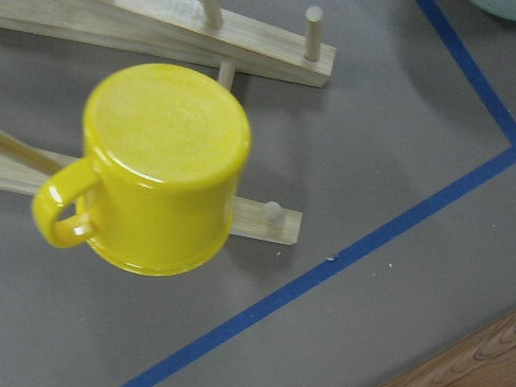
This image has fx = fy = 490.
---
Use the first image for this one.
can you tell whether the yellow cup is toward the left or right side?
left
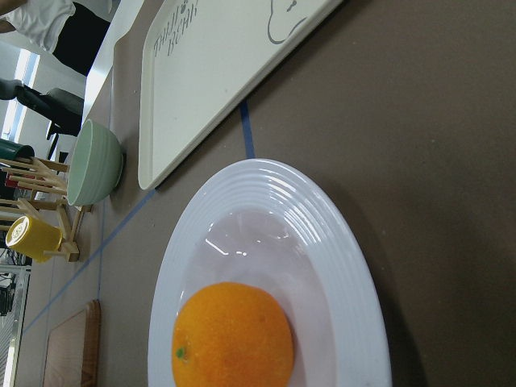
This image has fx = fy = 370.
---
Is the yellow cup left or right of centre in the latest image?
left
